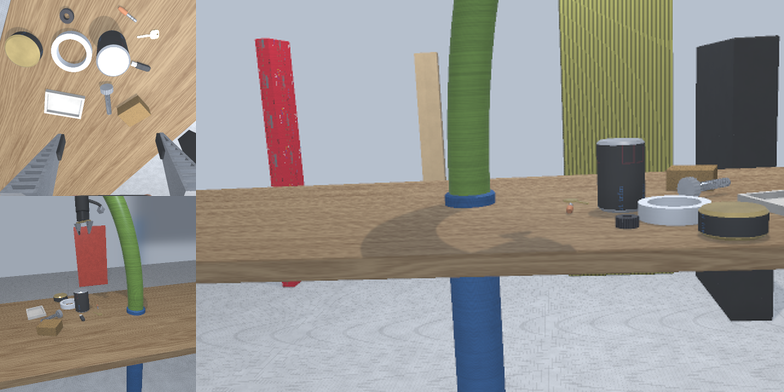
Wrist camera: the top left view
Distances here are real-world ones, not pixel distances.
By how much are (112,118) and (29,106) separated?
0.902ft

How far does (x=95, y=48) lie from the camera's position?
0.490 meters

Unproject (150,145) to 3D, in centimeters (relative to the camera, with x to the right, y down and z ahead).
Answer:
(20.5, 18.3, 70.7)

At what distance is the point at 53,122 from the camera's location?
2.128ft

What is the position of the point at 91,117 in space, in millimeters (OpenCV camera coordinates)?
(-22, 66, 631)

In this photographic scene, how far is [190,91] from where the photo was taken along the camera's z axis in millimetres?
557

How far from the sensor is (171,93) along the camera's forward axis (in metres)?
0.563

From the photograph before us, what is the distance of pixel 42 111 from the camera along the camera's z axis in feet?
2.039

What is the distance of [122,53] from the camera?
0.380 metres

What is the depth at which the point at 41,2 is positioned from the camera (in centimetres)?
43.0

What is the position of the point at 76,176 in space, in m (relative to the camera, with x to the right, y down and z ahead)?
(-0.095, 0.352, 0.840)

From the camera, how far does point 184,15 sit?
0.432 m

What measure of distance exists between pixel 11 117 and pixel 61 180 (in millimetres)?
403

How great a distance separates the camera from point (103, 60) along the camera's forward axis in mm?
390
